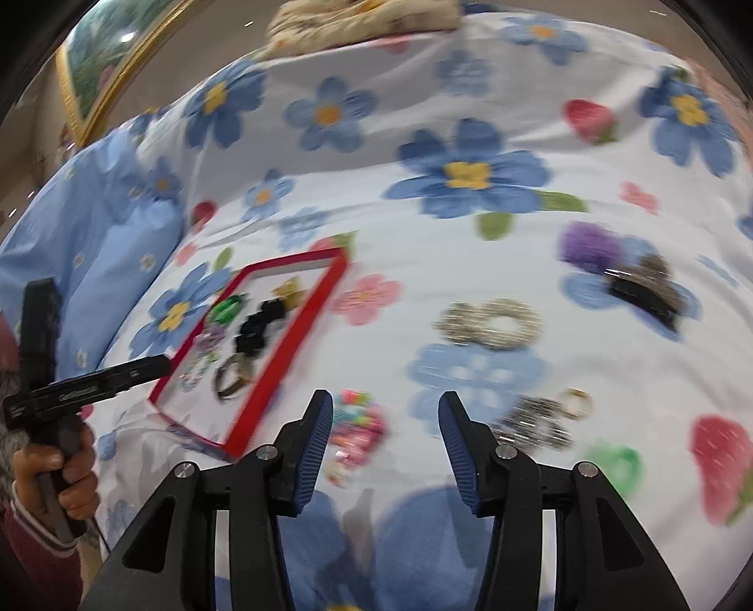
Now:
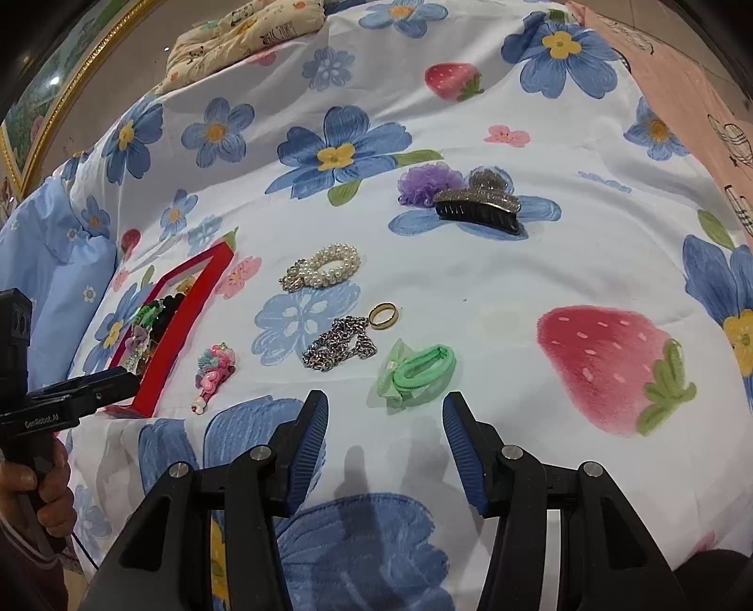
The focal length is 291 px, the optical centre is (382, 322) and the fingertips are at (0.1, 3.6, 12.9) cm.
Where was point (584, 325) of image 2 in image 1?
[716, 436]
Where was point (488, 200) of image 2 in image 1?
[661, 291]
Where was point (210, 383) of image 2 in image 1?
[358, 448]
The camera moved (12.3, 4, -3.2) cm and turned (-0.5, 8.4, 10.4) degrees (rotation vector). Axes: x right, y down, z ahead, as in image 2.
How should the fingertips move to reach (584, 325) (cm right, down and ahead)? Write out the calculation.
Same point in image 1: (716, 436)
Lens distortion: too large to triangulate
Depth ≈ 16.3 cm
Right of the camera ≈ 13.7 cm
Down from the camera ≈ 0.2 cm
From the fingertips = (right, down, depth) - fingertips = (13.7, 0.2, 16.3) - (0.1, 3.6, 12.9) = (13.6, -3.4, 3.4) cm
If I closed now, would that point be between the fingertips? no
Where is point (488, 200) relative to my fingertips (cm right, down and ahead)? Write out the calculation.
Same point in image 1: (661, 291)
Lens distortion: too large to triangulate
Depth ≈ 24.3 cm
Right of the camera ≈ 10.0 cm
Down from the camera ≈ -11.5 cm
From the fingertips = (right, down, depth) - fingertips = (10.0, -11.5, 24.3) - (0.1, 3.6, 12.9) = (9.9, -15.1, 11.4) cm
If I closed now, would that point be between the fingertips? no
